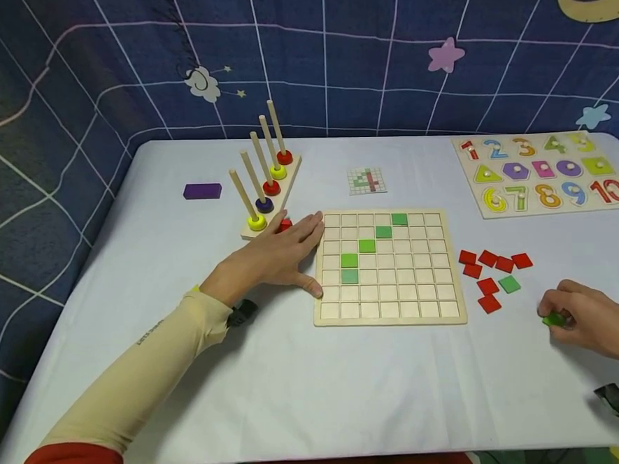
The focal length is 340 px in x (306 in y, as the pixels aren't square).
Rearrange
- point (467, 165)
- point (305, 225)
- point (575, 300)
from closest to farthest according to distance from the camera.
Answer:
point (575, 300), point (305, 225), point (467, 165)

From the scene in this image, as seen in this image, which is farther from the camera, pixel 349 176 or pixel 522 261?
pixel 349 176

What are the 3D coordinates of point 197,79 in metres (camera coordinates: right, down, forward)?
(-0.199, -0.308, 0.640)

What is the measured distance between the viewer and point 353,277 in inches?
20.59

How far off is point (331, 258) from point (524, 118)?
53.1 centimetres

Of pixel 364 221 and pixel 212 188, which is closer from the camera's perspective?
pixel 364 221

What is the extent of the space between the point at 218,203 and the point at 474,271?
1.530ft

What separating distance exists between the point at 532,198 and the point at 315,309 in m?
0.45

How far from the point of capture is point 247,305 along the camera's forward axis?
492mm

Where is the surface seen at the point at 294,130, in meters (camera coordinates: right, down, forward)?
(-0.031, -0.243, 0.734)

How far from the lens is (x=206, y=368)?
0.48m

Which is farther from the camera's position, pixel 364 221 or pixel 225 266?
pixel 364 221

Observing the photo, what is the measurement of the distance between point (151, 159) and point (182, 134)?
0.09m

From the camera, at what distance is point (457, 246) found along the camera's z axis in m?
0.53

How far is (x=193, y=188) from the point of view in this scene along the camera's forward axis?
65.1 centimetres

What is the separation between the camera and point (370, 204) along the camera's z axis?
0.60m

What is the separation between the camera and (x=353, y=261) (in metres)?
0.54

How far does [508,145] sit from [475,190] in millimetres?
160

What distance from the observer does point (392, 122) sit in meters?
0.69

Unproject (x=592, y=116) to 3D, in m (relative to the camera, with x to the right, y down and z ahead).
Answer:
(0.582, -0.266, 0.621)

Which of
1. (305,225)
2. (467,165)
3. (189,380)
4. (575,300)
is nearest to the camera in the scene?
(575,300)

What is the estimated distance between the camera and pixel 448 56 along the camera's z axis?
1.781ft

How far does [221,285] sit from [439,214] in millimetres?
378
